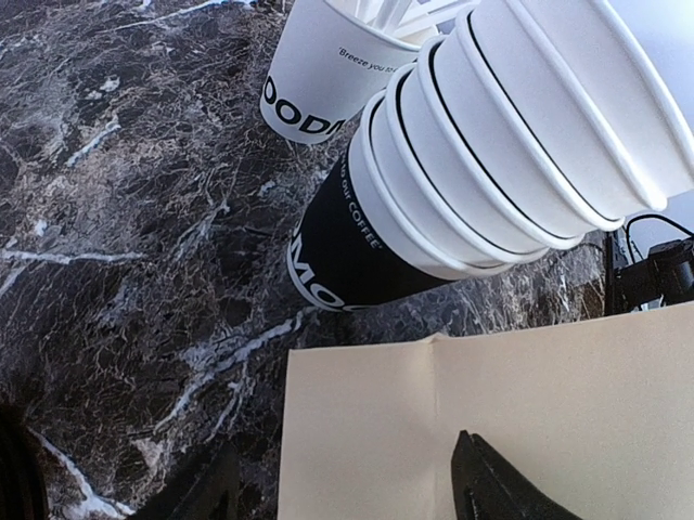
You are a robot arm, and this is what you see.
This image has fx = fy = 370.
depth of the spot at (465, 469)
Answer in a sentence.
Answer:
The camera is separated from the spot at (465, 469) by 3.2 inches.
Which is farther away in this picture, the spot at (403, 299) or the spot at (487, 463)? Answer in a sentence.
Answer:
For the spot at (403, 299) versus the spot at (487, 463), the deeper object is the spot at (403, 299).
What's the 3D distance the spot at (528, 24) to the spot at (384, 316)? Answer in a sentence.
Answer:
The Euclidean distance from the spot at (528, 24) to the spot at (384, 316) measures 7.6 inches.
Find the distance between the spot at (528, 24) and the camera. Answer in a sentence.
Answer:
The spot at (528, 24) sits 2.5 inches from the camera.
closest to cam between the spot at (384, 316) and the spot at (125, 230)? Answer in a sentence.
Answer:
For the spot at (384, 316) versus the spot at (125, 230), closer to the camera is the spot at (125, 230).
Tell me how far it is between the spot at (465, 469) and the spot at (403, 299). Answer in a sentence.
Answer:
Between the spot at (465, 469) and the spot at (403, 299), the distance is 6.6 inches.
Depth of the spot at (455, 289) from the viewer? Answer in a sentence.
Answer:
Measured from the camera, the spot at (455, 289) is 10.8 inches away.
